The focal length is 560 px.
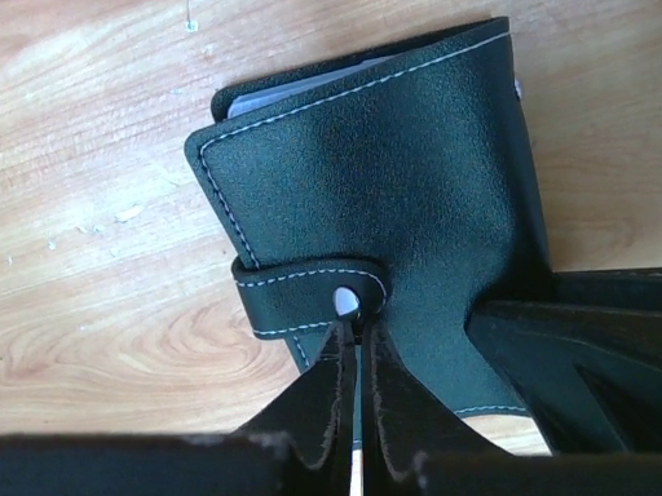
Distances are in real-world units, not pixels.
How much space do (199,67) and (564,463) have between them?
133 mm

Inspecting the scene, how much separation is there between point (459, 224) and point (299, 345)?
0.054 m

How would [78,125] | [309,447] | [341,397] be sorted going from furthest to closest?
1. [78,125]
2. [341,397]
3. [309,447]

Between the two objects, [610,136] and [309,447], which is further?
[610,136]

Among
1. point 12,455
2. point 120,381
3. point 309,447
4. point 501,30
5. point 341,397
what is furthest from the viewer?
point 120,381

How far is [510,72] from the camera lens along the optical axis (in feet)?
0.411

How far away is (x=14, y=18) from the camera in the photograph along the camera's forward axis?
141mm

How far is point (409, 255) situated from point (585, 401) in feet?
0.172

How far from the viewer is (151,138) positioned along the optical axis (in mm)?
150

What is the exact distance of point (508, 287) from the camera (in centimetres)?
14.1

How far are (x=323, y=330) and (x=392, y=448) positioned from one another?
8.0 cm

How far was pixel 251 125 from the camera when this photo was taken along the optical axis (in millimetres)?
129

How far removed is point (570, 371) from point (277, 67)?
0.099 m

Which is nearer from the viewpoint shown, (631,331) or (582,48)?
(631,331)

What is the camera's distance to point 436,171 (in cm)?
13.0

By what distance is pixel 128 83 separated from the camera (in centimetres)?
14.5

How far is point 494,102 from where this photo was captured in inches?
4.90

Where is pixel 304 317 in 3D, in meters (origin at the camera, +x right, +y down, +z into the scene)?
(-0.007, 0.018, 0.147)

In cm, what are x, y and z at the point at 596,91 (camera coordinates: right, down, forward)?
(6.6, -3.9, 13.6)

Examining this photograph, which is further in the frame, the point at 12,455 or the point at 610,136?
the point at 610,136

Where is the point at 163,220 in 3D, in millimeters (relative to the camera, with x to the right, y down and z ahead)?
(-47, -8, 160)

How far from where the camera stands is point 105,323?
0.176 m

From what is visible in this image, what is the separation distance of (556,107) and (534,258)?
39mm
